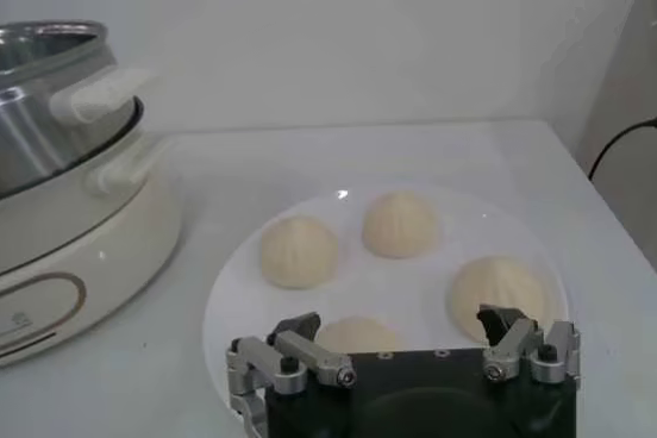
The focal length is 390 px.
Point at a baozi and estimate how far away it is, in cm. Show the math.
Location: (400, 223)
Edge pixels: (362, 225), (438, 225)
Apparent size = 438 − 362 = 76 px
True size ≈ 8.5 cm
Depth = focal length × true size ÷ apparent size = 390 × 8.5 ÷ 76 = 43.6 cm
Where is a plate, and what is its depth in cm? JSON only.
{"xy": [235, 298], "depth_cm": 36.4}
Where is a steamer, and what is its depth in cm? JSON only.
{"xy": [67, 202], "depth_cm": 31.5}
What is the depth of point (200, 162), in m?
0.622
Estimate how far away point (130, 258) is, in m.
0.383
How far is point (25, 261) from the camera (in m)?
0.310
